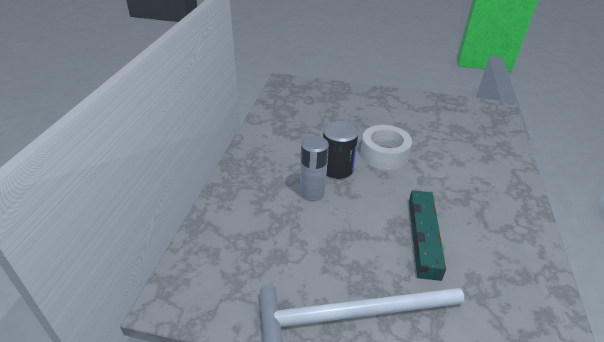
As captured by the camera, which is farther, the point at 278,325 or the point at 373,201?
the point at 373,201

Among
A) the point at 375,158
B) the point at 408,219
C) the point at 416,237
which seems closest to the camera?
the point at 416,237

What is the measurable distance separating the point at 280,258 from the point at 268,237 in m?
0.056

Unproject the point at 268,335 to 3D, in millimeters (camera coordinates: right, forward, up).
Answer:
(-50, 630, -243)

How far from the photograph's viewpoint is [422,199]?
0.850 m

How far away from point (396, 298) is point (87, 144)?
569 mm

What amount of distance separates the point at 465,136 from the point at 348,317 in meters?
0.625

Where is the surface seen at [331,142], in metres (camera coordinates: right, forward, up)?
(0.061, 0.882, 0.060)

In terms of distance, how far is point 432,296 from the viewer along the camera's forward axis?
0.686 m

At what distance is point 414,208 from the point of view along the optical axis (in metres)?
0.830

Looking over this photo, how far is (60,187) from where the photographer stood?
66.5cm

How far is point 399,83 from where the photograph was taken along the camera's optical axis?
272.5 centimetres

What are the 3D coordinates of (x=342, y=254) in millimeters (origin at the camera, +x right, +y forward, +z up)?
(75, 780, -154)

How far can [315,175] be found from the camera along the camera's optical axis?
841 mm

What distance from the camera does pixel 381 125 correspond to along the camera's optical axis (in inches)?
40.38

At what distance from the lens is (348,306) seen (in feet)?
2.196

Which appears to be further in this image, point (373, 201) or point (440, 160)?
point (440, 160)

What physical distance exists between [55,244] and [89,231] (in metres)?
0.082

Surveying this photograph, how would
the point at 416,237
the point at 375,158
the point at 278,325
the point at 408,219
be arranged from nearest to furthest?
the point at 278,325
the point at 416,237
the point at 408,219
the point at 375,158

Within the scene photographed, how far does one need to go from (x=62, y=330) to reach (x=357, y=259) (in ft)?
1.715

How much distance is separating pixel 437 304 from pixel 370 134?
0.437m

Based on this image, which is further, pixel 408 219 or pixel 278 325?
pixel 408 219

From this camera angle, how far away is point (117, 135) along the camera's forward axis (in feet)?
2.597
